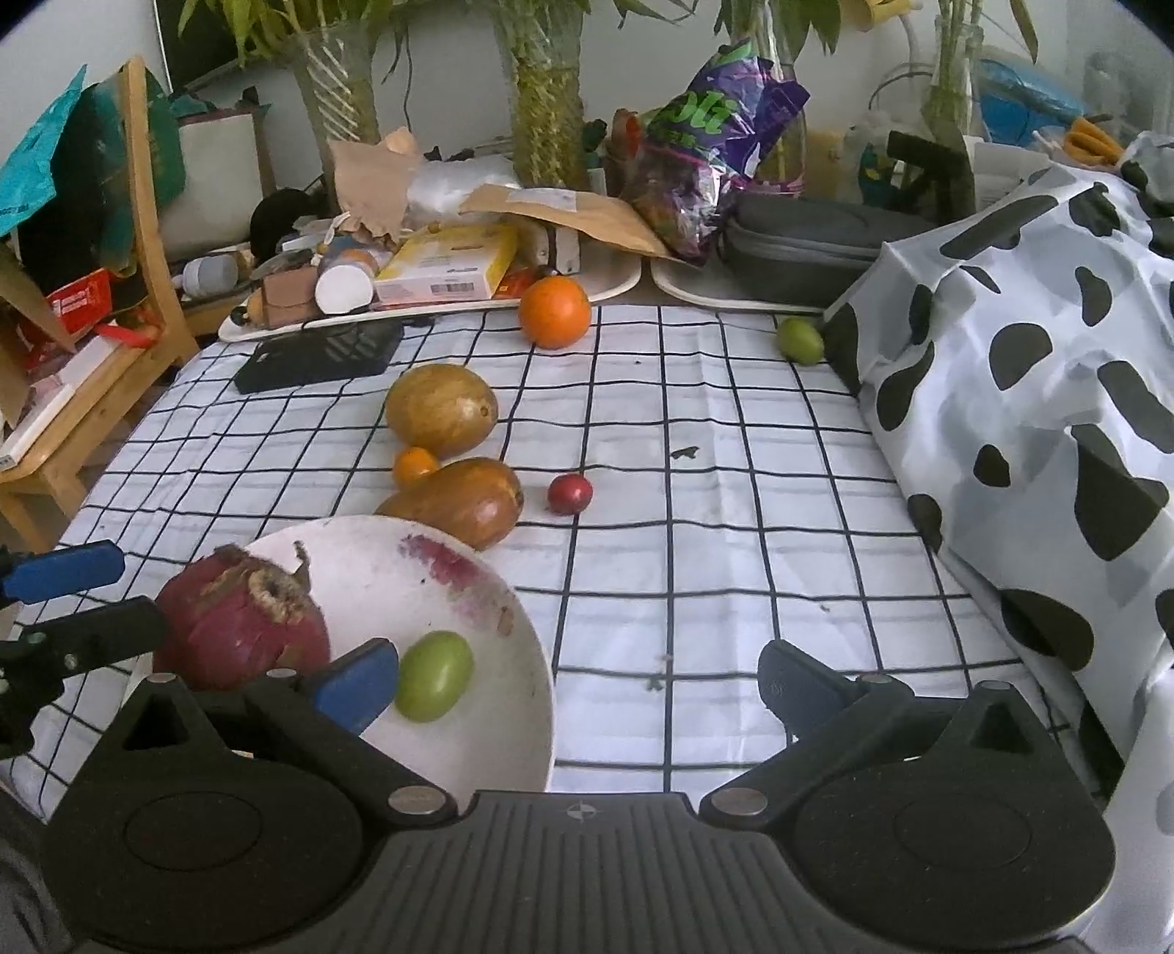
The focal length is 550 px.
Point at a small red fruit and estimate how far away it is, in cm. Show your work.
Pixel: (569, 494)
Endpoints: (547, 494), (593, 494)
Size in the image = 593 - 547 = 46 px
Real size ~ 2.2 cm
Depth = focal length * real size / size in the image = 550 * 2.2 / 46 = 26.3 cm
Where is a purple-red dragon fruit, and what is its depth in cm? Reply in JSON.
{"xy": [243, 632], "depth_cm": 16.0}
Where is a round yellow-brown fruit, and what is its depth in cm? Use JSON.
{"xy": [441, 411], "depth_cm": 28.1}
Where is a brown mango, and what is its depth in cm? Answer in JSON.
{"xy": [463, 503], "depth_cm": 24.3}
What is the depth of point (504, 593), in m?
0.21
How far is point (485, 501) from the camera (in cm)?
24.4
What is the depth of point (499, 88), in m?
0.79
